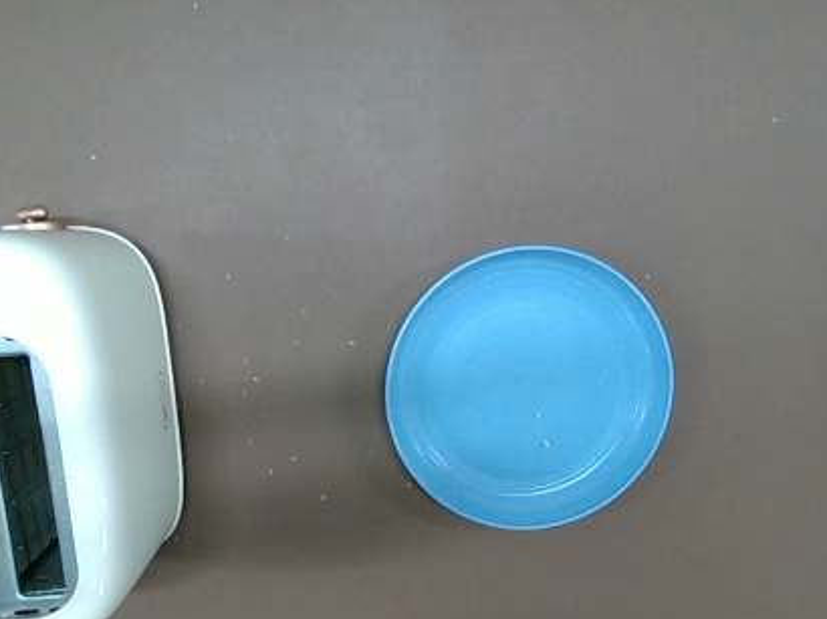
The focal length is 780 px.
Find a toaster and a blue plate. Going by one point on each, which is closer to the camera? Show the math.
Toaster: at (33, 317), depth ≈ 38.6 cm
Blue plate: at (529, 384), depth ≈ 55.3 cm
Comparison: 38.6 < 55.3
Closer: toaster
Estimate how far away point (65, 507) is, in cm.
40.3
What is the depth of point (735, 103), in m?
0.527
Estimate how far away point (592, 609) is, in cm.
59.0
